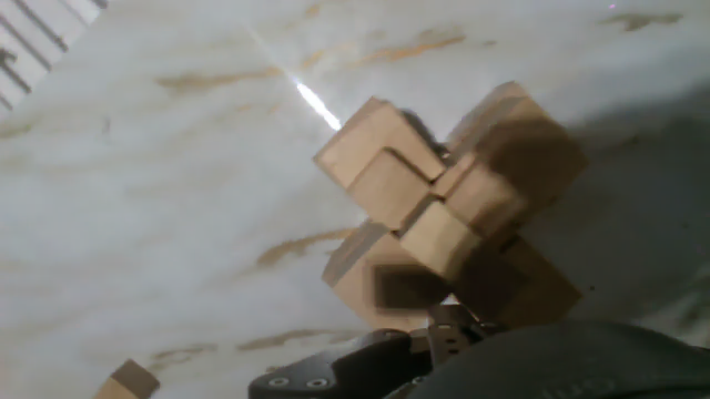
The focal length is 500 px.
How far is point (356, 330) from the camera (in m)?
0.397
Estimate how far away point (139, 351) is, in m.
0.411
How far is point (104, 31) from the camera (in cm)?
37.6
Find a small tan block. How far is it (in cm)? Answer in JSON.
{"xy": [439, 239], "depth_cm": 24.5}
